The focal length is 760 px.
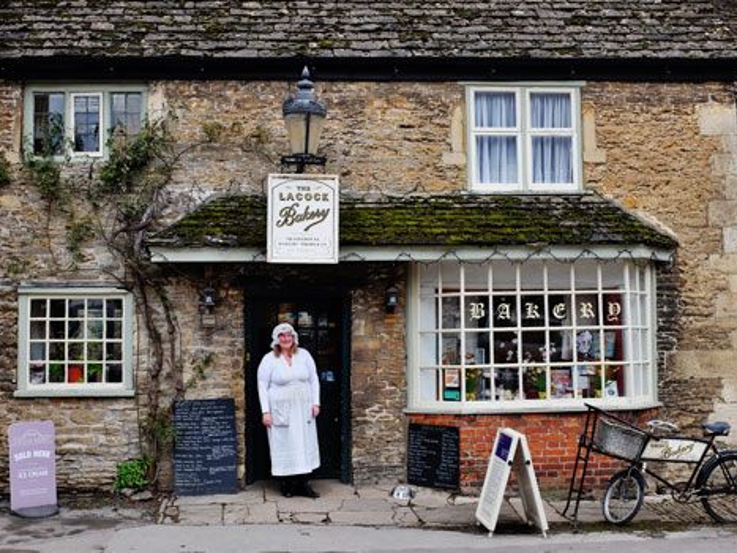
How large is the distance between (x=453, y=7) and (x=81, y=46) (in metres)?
4.86

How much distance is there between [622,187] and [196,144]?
17.7ft

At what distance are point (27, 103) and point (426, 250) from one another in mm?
5259

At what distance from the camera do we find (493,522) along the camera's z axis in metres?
7.52

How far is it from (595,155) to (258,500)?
5942 millimetres

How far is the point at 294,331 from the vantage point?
908 centimetres

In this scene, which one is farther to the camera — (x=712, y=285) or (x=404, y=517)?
(x=712, y=285)

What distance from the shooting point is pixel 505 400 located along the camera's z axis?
9256mm

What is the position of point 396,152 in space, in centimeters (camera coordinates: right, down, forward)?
(35, -156, 955)

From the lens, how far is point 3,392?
8.86m

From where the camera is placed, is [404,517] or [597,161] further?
[597,161]

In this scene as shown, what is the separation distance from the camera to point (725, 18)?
14449mm

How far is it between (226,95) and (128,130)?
1306mm

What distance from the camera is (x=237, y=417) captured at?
910cm

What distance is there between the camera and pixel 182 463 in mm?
8841

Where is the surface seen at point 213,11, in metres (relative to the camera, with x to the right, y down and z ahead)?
(-2.03, -3.47, 9.82)

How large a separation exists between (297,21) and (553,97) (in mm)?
3436

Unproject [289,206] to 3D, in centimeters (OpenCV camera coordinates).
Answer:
(-89, -79, 851)

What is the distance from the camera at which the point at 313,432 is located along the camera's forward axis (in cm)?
883

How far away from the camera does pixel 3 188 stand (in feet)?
29.5
